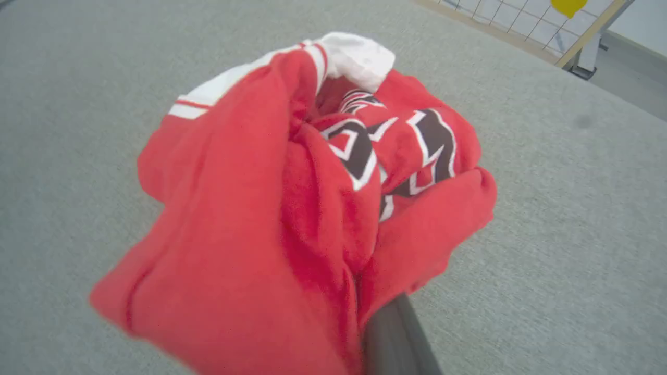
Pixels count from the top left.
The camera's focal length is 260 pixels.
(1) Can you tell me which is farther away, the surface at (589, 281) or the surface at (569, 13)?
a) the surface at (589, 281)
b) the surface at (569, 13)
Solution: b
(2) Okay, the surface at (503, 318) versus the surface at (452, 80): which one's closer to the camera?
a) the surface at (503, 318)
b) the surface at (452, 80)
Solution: a
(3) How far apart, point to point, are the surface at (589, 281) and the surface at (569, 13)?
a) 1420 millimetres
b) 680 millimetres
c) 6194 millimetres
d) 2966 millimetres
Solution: b
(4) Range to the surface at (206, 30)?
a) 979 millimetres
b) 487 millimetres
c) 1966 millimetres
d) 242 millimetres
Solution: d
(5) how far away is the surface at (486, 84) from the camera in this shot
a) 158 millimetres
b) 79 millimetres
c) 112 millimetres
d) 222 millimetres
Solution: d
